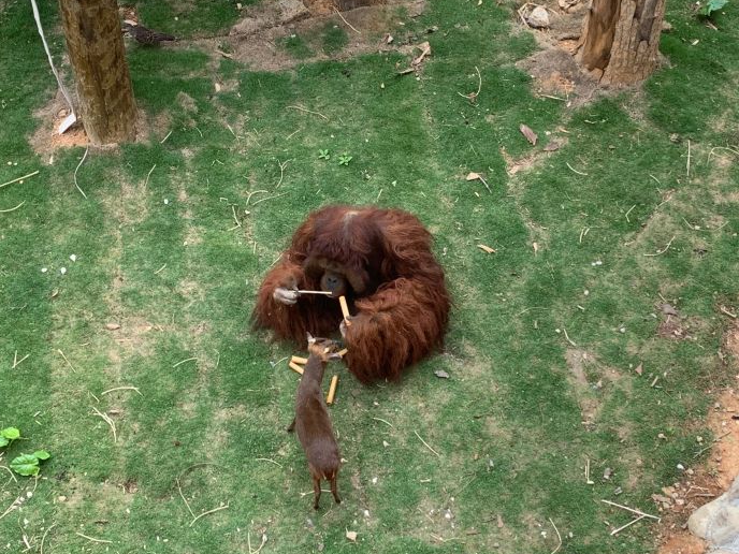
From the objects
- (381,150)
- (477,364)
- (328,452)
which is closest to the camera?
(328,452)

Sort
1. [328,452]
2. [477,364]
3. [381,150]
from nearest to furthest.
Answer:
[328,452]
[477,364]
[381,150]

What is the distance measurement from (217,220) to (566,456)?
2419 millimetres

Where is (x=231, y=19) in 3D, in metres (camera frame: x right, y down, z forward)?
(-1.05, -1.96, 5.91)

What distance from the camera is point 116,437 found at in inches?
148

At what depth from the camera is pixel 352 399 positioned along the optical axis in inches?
154

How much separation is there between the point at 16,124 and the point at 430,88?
2807 millimetres

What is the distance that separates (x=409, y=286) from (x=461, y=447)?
85cm

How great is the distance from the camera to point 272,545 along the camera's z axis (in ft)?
11.2

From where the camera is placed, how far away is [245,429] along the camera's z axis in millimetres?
3787

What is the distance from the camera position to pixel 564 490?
357 centimetres

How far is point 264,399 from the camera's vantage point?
12.8 ft

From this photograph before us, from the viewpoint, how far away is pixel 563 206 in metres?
4.73

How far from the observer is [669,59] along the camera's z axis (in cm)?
545

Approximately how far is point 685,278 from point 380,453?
2011mm

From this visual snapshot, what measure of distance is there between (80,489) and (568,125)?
3681 millimetres

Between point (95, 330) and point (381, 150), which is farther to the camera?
point (381, 150)

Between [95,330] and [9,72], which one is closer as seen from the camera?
[95,330]

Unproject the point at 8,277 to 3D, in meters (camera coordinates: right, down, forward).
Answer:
(-2.05, 0.00, 4.38)

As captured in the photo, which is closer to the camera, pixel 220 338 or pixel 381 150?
pixel 220 338

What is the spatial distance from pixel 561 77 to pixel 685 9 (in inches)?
52.2

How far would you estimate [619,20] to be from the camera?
5.06m

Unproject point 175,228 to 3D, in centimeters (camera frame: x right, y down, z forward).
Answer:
(-116, -29, 464)
